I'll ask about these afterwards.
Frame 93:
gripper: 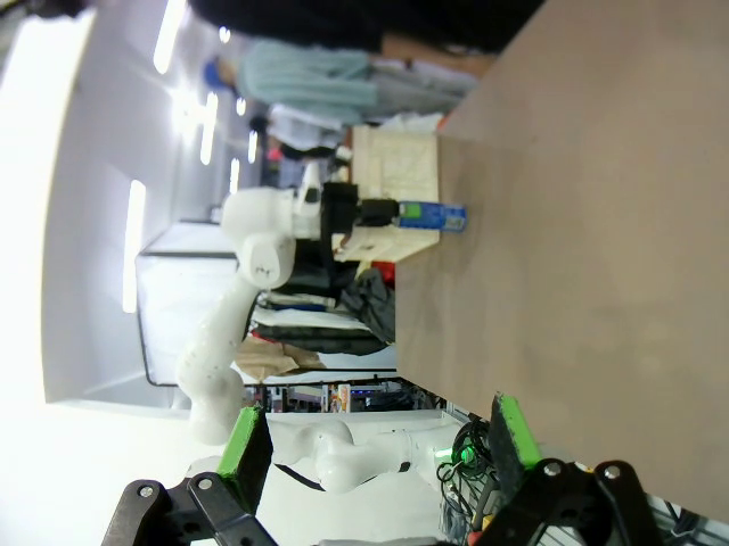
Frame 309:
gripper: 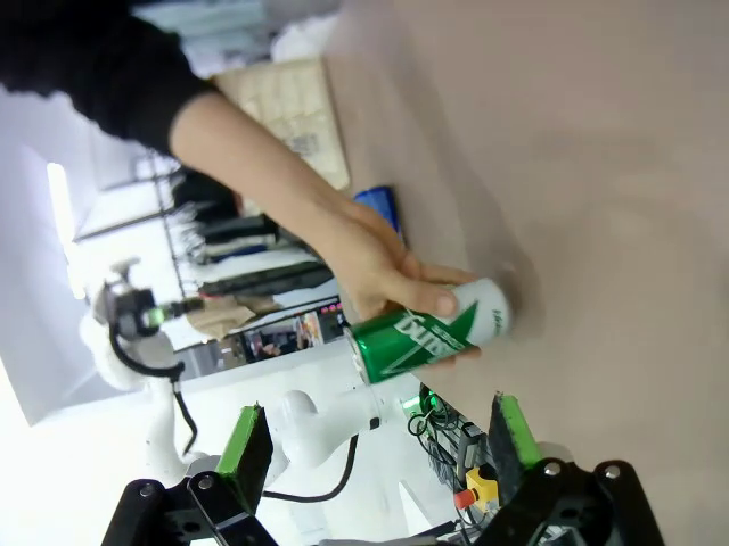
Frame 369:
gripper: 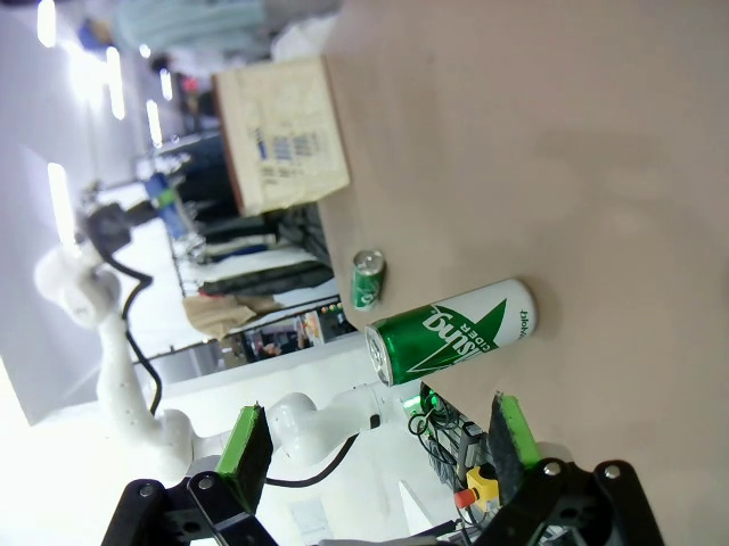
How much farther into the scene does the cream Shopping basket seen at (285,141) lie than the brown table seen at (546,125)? 1.4 feet
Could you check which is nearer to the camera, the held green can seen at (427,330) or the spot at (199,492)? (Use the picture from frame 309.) the spot at (199,492)
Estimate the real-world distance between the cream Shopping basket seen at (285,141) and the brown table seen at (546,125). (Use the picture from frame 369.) 1.7 feet
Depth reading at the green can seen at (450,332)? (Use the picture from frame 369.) 1.0 feet
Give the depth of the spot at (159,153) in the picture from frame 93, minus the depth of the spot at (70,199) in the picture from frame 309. 2.3 feet
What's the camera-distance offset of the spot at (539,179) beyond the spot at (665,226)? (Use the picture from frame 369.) 0.3 feet
